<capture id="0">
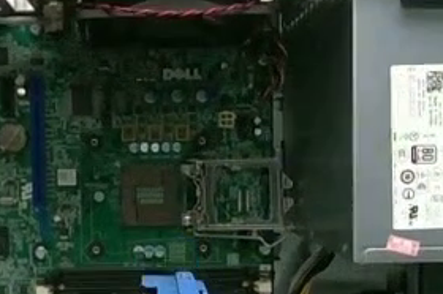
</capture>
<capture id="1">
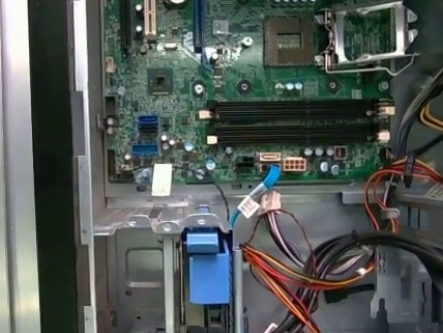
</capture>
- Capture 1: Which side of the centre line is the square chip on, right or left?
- right
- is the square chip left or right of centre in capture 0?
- left
